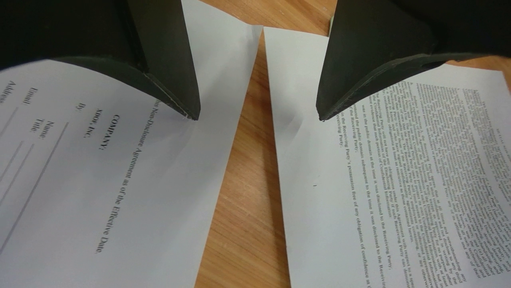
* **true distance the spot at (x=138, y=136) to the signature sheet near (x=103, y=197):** 3.5cm.
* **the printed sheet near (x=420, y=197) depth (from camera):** 19.8cm.
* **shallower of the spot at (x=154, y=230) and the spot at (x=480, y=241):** The spot at (x=154, y=230).
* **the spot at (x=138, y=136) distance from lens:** 14.0cm.
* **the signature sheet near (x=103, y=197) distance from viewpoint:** 12.7cm.
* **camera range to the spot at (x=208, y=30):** 17.2cm.
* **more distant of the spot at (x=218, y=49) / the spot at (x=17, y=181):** The spot at (x=218, y=49).
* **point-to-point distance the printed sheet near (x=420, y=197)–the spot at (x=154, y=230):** 19.1cm.
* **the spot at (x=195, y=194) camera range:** 14.3cm.
